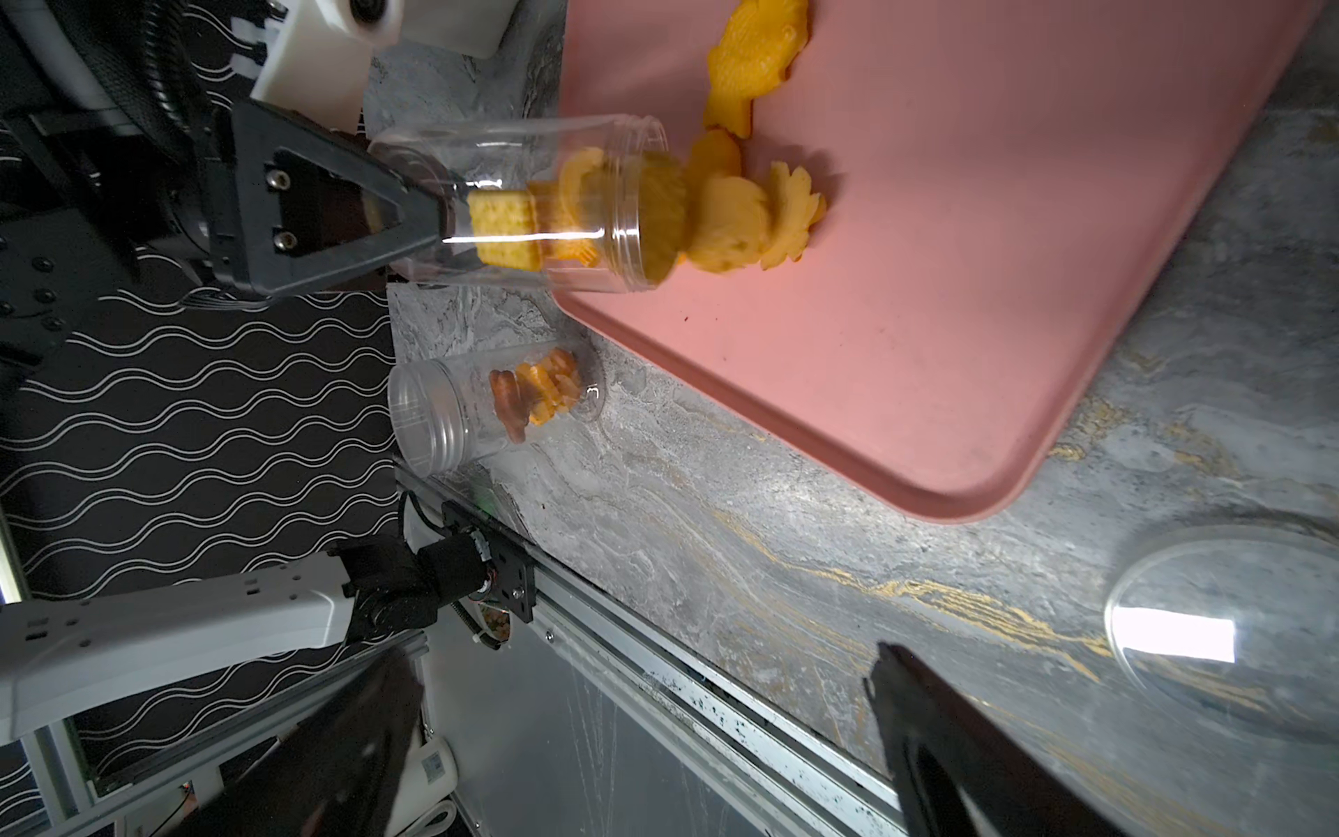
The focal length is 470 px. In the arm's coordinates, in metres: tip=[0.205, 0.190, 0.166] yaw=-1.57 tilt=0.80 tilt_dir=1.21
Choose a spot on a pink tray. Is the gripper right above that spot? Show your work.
Pink tray: pixel (1015, 141)
Where the gripper would land: (896, 480)
Error right in the picture ≈ 0.025 m
Error up in the picture ≈ 0.121 m
Picture right, in the arm's axes = (cos(yaw), sin(yaw)) = (cos(-1.57), sin(-1.57)) = (0.001, -1.000)
Picture up, in the arm's axes = (-sin(yaw), cos(yaw)) = (1.000, 0.001)
Move = error right × picture right + error up × picture up = 0.025 × (0.001, -1.000) + 0.121 × (1.000, 0.001) = (0.121, -0.025) m
Target = tip + move = (0.205, 0.190) + (0.121, -0.025) = (0.326, 0.165) m
Length of the move = √(0.121² + (-0.025)²) = 0.124 m
Lined up (within 0.02 m)? 0.124 ≥ 0.02, so no
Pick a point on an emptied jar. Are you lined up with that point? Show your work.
Emptied jar: pixel (565, 196)
Where the gripper would land: (896, 480)
Error right in the picture ≈ -0.094 m
Error up in the picture ≈ 0.105 m
Picture right, in the arm's axes = (cos(yaw), sin(yaw)) = (cos(-1.57), sin(-1.57)) = (0.001, -1.000)
Picture up, in the arm's axes = (-sin(yaw), cos(yaw)) = (1.000, 0.001)
Move = error right × picture right + error up × picture up = -0.094 × (0.001, -1.000) + 0.105 × (1.000, 0.001) = (0.105, 0.094) m
Target = tip + move = (0.205, 0.190) + (0.105, 0.094) = (0.310, 0.284) m
Length of the move = √(0.105² + 0.094²) = 0.141 m
Lined up (within 0.02 m)? 0.141 ≥ 0.02, so no
